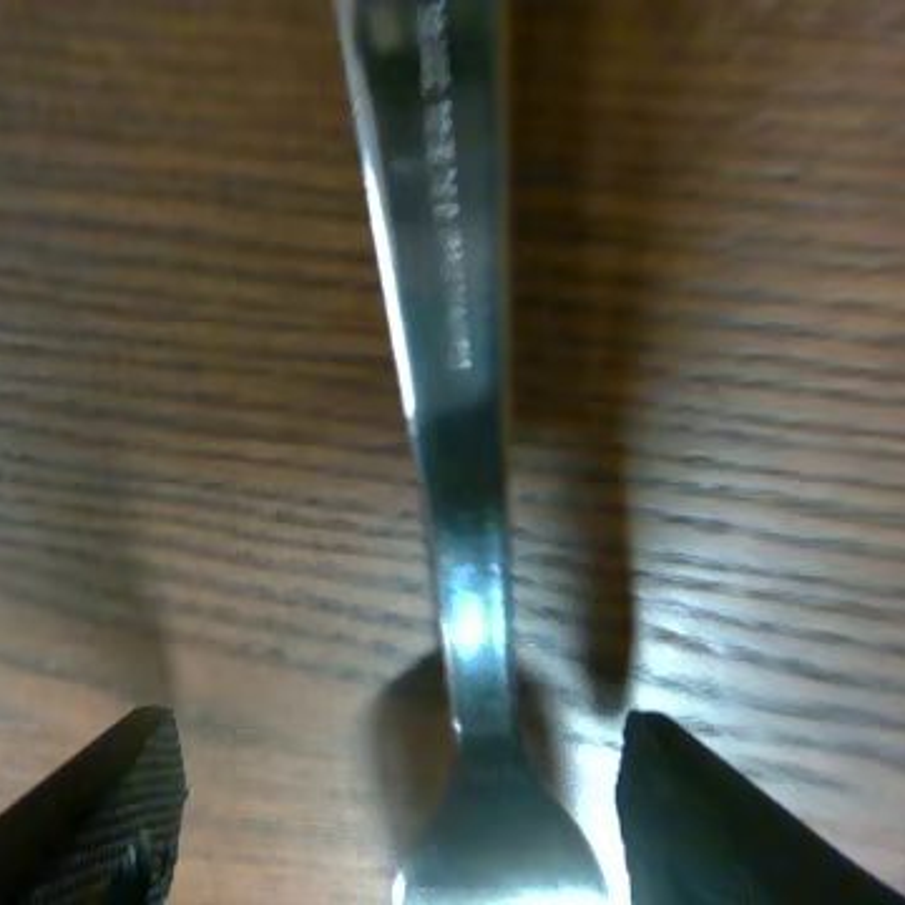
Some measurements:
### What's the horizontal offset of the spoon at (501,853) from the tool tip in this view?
Right by 14 mm.

